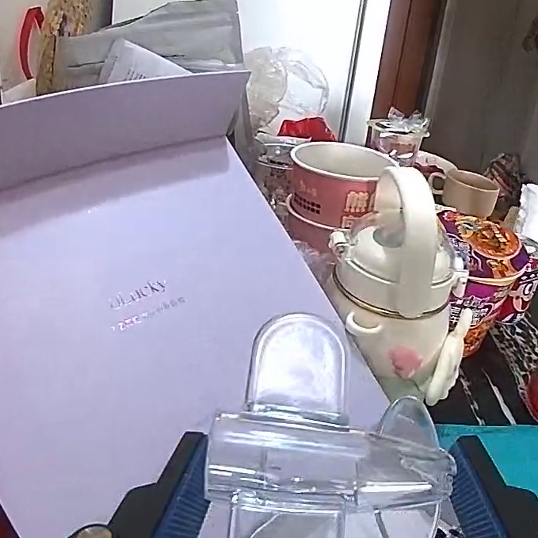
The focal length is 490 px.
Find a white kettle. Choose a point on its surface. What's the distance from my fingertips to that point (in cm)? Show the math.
Where the fingertips would meet: pixel (324, 442), depth: about 13.1 cm
White kettle: pixel (396, 274), depth: about 28.5 cm
Ahead = object depth - fingertip depth = 28.5 - 13.1 = 15.4 cm
Right of the fingertips: about 4.2 cm
Down from the fingertips: about -5.9 cm
Straight-line distance = sqrt(ahead^2 + right^2 + down^2) = sqrt(15.4^2 + 4.2^2 + (-5.9)^2) = 17.0 cm
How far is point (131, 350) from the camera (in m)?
0.225
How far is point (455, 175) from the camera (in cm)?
72.3
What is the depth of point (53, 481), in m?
0.181
